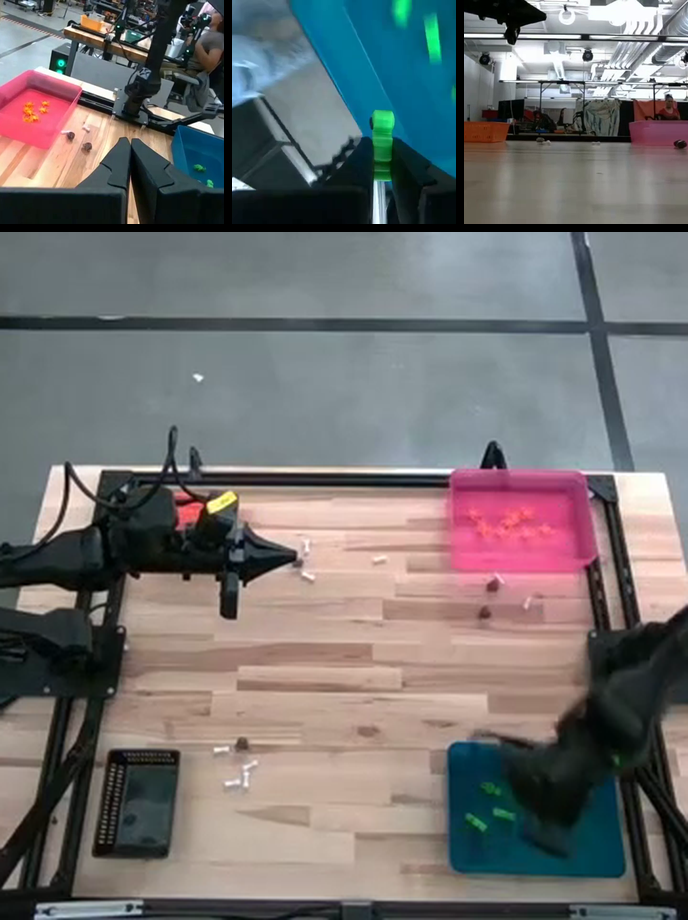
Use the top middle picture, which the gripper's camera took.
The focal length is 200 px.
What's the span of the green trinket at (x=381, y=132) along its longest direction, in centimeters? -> 3.5
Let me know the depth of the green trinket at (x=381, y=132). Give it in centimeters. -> 10.0
